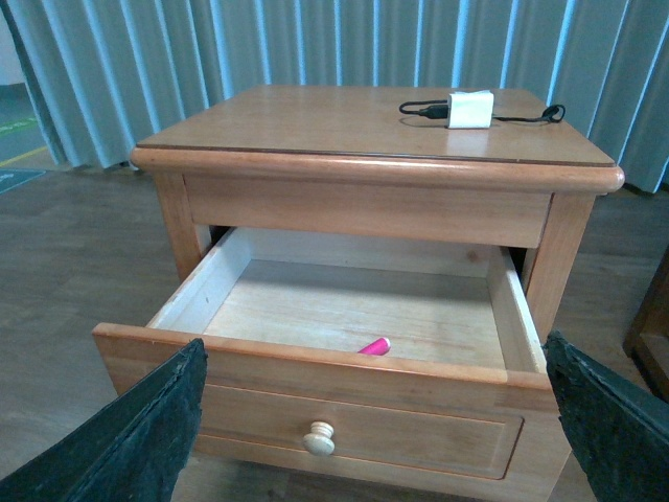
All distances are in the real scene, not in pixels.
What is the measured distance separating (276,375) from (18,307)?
103.0cm

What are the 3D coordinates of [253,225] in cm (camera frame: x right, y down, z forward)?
(-9.1, -3.4, 46.5)

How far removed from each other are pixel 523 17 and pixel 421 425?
4.710 feet

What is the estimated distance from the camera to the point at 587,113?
55.62 inches

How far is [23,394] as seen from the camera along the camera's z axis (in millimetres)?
791

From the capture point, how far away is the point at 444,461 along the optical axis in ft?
1.078

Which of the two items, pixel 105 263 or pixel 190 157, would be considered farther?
pixel 105 263

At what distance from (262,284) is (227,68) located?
1.303m

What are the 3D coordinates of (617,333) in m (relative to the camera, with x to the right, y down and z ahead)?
(0.614, 0.168, 0.898)

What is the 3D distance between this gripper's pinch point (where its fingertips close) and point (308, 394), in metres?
0.233

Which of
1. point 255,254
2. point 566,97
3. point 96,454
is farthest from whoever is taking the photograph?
point 566,97

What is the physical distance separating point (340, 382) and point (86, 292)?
101.1 cm

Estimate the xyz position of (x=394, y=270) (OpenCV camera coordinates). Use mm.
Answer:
(82, 20, 574)

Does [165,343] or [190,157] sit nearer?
[165,343]

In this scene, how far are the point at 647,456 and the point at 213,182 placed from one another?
43.0 centimetres

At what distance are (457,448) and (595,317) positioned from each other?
801 millimetres

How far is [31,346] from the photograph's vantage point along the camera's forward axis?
0.906 m

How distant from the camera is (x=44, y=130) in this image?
1.853 meters

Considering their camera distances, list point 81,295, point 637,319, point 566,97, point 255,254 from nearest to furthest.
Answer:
point 255,254 < point 637,319 < point 81,295 < point 566,97

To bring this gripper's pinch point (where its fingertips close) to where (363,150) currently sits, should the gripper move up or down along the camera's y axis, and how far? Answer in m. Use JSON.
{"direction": "up", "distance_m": 0.126}

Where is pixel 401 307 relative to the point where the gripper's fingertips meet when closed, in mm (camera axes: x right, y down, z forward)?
(73, 41, 407)

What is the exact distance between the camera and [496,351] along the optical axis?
0.441 metres

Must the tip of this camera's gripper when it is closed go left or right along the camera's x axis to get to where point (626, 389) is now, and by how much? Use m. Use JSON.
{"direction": "right", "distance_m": 0.048}

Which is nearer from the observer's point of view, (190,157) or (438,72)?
(190,157)

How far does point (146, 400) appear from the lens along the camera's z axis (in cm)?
7.5

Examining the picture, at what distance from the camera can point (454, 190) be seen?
398mm

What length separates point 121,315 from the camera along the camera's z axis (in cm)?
99.2
